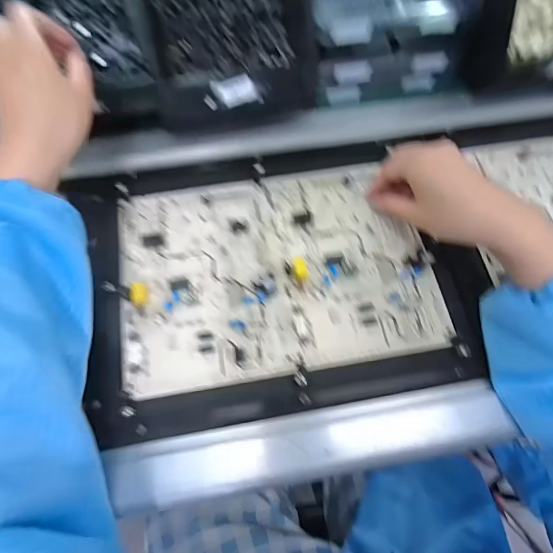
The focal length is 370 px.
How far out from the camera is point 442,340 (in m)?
0.321

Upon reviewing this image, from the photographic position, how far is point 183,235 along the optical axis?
366 mm

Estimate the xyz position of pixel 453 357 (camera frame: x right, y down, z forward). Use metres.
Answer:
(0.151, 0.069, 0.311)

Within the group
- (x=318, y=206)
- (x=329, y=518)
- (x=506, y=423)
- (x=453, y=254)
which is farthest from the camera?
(x=329, y=518)

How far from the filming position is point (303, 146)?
0.407 m

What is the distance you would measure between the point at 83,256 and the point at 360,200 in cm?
25.9

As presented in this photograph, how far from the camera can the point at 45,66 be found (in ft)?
0.896

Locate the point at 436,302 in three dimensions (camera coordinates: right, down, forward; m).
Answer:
(0.147, 0.024, 0.337)

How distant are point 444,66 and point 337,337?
31.8cm

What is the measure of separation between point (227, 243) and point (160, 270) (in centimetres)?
6.9

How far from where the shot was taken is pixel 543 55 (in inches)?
15.06

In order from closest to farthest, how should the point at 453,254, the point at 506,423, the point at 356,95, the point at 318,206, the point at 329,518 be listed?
the point at 506,423 → the point at 453,254 → the point at 318,206 → the point at 356,95 → the point at 329,518

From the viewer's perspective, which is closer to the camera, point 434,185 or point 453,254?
point 434,185

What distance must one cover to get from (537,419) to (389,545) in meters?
0.255

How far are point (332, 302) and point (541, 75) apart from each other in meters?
0.320

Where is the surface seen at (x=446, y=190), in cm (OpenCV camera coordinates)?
(13.5, -6.8, 29.5)

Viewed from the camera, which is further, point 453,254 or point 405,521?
point 405,521

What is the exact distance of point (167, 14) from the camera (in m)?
0.385

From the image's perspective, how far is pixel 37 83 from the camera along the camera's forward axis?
268 millimetres

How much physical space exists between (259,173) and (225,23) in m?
0.163

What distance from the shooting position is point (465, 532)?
16.76 inches

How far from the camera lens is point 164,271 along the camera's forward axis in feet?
1.147
